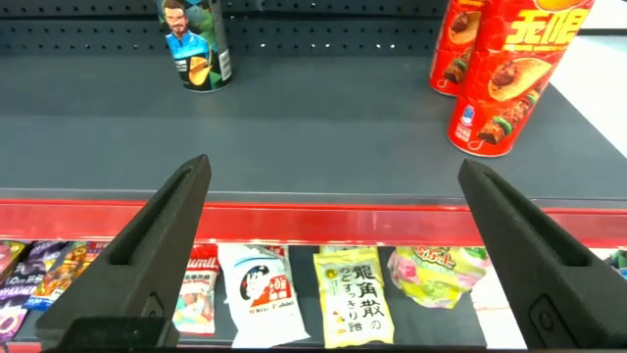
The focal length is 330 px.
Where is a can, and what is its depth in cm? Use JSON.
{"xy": [527, 27], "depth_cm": 24.4}
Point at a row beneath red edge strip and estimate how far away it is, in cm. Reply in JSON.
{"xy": [71, 220], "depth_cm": 28.6}
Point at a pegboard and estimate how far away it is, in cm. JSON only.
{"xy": [260, 37], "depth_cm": 46.9}
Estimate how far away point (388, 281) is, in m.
0.65
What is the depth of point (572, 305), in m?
0.07
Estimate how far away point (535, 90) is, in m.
0.28
